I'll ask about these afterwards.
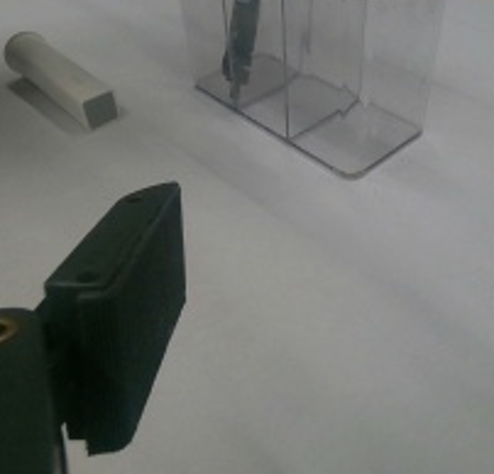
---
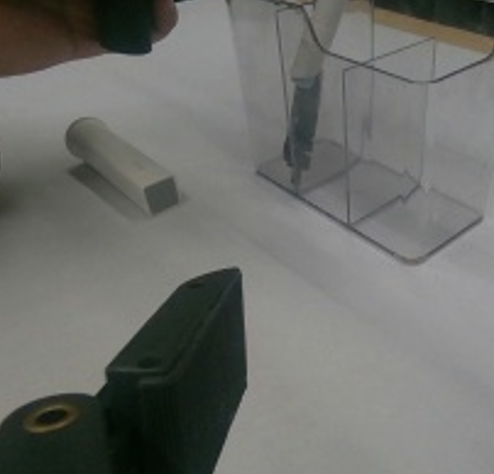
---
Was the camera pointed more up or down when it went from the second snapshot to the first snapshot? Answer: Down
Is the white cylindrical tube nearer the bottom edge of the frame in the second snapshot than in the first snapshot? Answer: Yes
